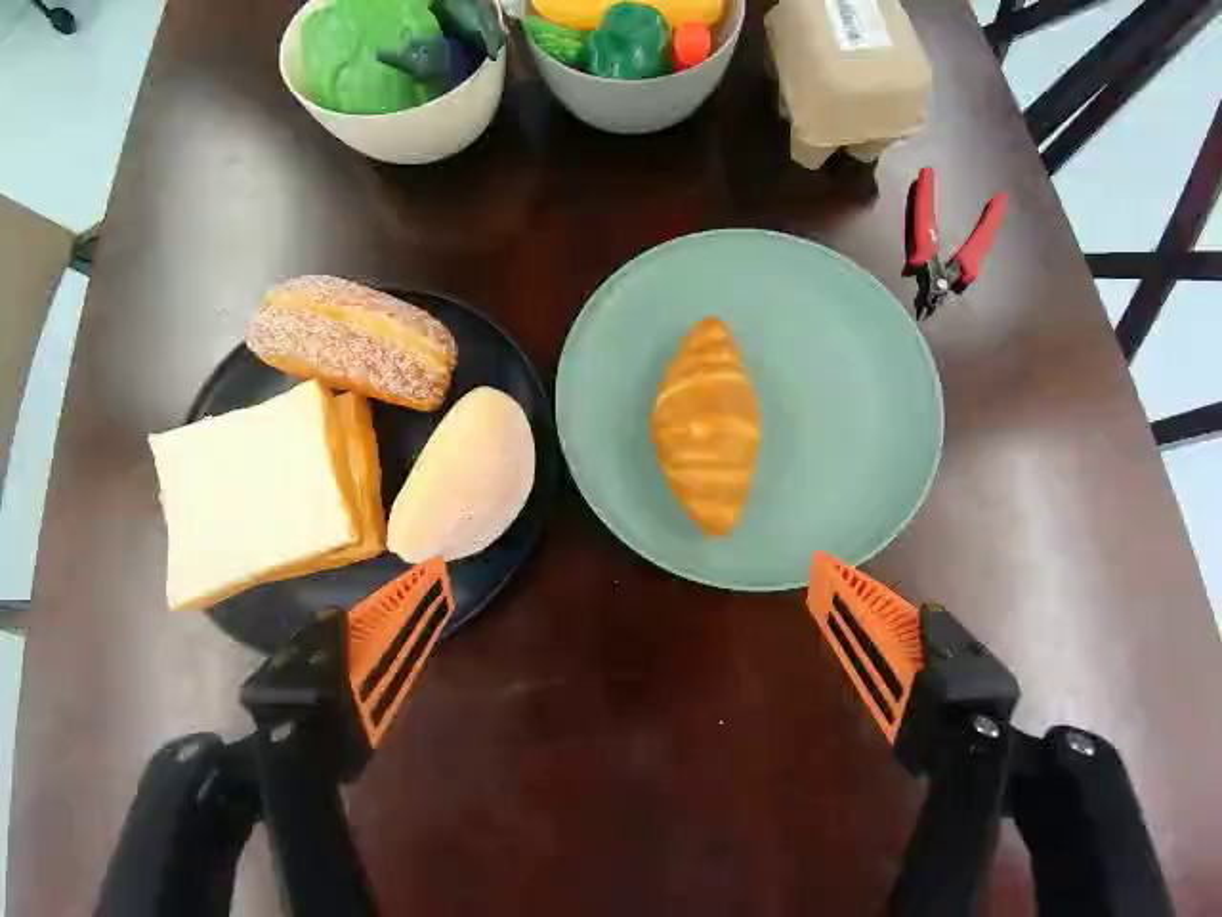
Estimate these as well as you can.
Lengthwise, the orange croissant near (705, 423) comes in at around 143 millimetres.
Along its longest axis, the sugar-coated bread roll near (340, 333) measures 125 millimetres.
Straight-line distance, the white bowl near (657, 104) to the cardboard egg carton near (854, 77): 137 millimetres.
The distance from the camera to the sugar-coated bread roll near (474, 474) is 259 millimetres.
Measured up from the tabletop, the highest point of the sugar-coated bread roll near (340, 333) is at 62 millimetres.
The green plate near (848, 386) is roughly 257 millimetres across.
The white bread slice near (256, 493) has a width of 108 millimetres.
